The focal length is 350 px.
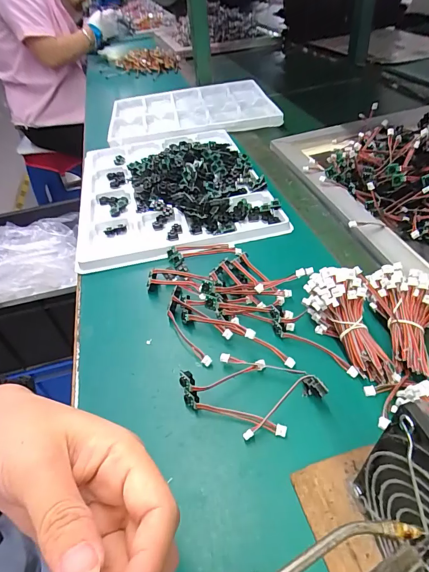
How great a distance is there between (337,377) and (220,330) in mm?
114

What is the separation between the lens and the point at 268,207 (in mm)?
496

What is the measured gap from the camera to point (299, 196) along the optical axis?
537 millimetres

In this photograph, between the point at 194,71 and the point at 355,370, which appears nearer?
the point at 355,370

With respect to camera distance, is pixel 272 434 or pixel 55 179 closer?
pixel 272 434

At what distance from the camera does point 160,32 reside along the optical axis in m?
1.620

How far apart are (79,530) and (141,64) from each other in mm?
1333

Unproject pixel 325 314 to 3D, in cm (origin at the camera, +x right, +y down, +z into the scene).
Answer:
(10.6, 2.7, 33.9)

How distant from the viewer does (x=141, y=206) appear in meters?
0.538

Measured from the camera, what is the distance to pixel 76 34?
1.253m

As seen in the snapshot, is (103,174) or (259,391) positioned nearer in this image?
(259,391)

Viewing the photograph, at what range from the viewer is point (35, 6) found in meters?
1.122

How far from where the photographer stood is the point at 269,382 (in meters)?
0.318

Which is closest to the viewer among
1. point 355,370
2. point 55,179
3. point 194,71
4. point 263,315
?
point 355,370

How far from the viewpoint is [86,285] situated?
0.429 meters

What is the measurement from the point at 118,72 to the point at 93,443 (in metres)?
1.339

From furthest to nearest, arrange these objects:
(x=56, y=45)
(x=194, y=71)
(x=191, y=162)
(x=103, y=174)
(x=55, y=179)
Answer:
(x=55, y=179)
(x=194, y=71)
(x=56, y=45)
(x=103, y=174)
(x=191, y=162)

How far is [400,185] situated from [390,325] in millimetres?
250

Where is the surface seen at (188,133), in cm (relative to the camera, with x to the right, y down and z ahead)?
(-5.5, -31.6, 73.1)

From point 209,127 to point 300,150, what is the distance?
0.192m

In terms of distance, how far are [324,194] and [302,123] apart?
0.259 metres

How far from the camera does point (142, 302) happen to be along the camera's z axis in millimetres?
403

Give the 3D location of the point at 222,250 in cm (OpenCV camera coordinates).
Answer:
(1.0, -4.5, 44.6)
